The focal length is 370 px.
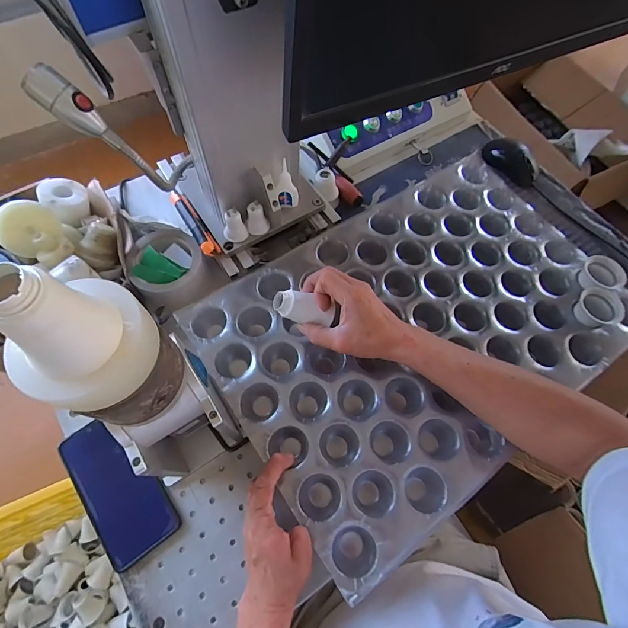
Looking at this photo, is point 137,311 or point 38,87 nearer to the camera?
point 137,311

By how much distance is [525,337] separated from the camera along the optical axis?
1.570 ft

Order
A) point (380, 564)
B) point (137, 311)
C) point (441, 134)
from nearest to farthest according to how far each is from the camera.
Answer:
point (137, 311) < point (380, 564) < point (441, 134)

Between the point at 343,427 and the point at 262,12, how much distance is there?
0.414 metres

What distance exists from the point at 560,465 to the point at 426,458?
0.138 m

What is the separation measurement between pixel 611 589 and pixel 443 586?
0.157 m

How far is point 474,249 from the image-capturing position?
536 millimetres

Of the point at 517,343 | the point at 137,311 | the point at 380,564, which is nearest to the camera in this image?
the point at 137,311

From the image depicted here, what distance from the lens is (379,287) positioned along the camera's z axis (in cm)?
50.1

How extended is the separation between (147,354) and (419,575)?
402mm

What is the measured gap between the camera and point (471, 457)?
41.9cm

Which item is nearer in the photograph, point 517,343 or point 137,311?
point 137,311

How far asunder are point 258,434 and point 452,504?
0.223 metres

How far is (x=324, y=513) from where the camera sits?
0.390 m

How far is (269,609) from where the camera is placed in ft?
1.135

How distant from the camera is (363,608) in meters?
0.407

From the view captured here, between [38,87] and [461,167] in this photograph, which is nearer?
[38,87]

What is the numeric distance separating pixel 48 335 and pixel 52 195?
423mm

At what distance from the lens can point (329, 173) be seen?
58.5 centimetres

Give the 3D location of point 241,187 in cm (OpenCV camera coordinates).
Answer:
(-9.8, -17.0, 49.2)

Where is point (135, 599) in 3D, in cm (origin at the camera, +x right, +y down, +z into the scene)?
(-18.7, 30.1, 38.4)

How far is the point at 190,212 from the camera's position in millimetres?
525

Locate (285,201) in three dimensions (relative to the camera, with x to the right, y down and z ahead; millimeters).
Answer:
(-42, -163, 528)
